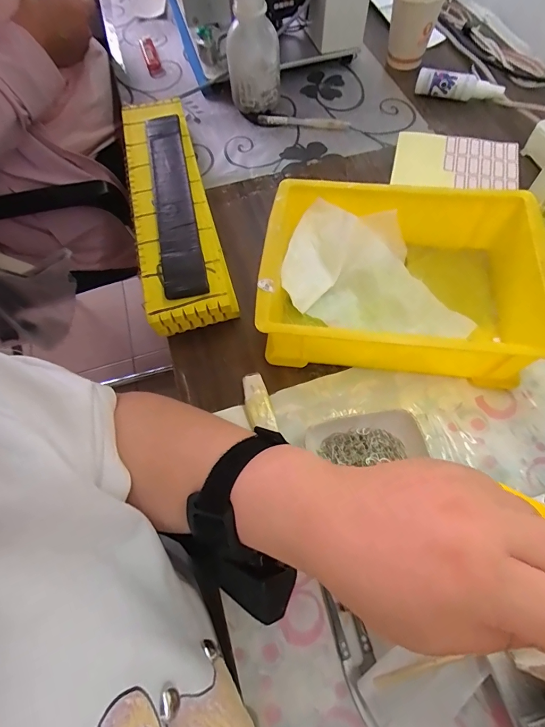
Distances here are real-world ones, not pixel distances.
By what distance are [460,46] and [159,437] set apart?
0.744m

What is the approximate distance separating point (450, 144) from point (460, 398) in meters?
0.358

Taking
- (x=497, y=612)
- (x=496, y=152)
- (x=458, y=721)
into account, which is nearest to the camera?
(x=497, y=612)

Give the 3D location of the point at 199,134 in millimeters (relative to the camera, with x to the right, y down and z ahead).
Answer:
(-106, -333, 547)

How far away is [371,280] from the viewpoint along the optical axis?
39.0 cm

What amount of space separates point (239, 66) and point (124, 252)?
0.368 metres

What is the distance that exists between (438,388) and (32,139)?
63.9 cm

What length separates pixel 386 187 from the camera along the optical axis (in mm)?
371

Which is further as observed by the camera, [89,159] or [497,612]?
[89,159]

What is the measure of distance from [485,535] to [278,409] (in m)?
0.217

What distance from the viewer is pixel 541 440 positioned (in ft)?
1.090

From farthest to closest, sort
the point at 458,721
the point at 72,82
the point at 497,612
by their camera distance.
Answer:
the point at 72,82, the point at 458,721, the point at 497,612

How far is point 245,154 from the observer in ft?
1.698

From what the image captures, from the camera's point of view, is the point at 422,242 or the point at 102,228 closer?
the point at 422,242

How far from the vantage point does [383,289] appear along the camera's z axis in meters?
0.389

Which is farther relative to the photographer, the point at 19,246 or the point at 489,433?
the point at 19,246

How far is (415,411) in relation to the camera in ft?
1.125

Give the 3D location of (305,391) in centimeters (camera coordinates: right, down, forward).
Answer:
(3.1, 2.6, 36.3)

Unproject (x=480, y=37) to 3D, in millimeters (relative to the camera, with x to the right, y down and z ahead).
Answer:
(323, -506, 587)

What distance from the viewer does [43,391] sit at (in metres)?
0.212

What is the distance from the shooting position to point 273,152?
0.513 m

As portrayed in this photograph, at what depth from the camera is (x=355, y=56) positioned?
587mm

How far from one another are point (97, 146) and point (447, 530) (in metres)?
0.744
